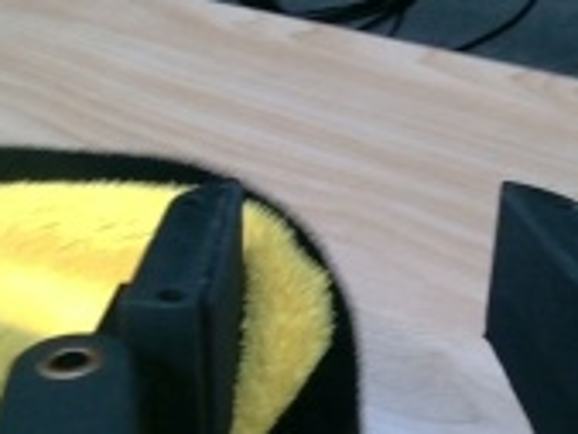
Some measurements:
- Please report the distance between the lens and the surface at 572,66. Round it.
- Maybe 52 inches.
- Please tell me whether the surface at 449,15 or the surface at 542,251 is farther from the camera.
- The surface at 449,15 is the more distant one.
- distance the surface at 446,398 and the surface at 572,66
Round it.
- 48 inches
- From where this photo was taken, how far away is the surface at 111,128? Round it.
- 15 inches, roughly.
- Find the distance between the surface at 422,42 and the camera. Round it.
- About 57 inches from the camera.
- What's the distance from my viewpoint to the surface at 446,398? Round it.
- The camera is 9 inches from the surface at 446,398.
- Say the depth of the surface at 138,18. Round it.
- Maybe 17 inches.
